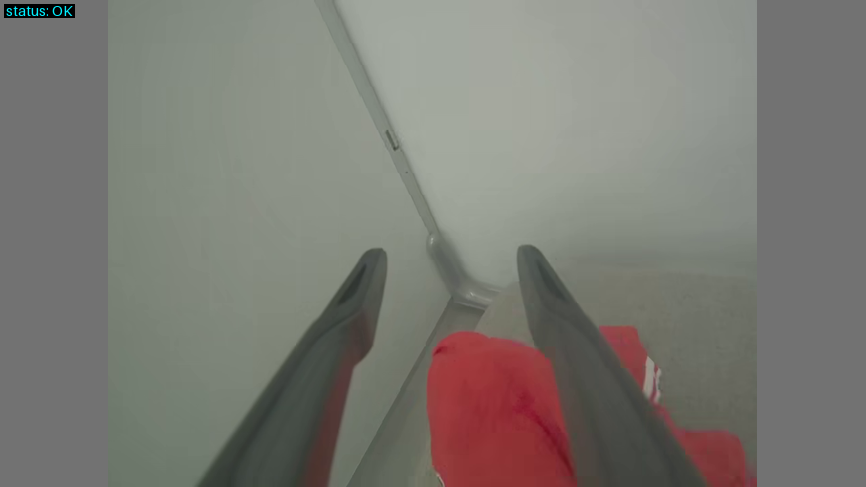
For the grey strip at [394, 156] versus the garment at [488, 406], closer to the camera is the garment.
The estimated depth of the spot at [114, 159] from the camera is 12.6 inches.
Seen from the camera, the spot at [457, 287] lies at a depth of 28.7 inches.
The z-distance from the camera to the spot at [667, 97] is 13.0 inches.
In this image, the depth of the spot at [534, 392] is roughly 7.8 inches.
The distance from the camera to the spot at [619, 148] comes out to 15.6 inches.
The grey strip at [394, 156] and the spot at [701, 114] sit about 17.0 inches from each other.
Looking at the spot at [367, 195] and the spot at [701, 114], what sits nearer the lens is the spot at [701, 114].
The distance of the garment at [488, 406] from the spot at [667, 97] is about 14.6 inches.
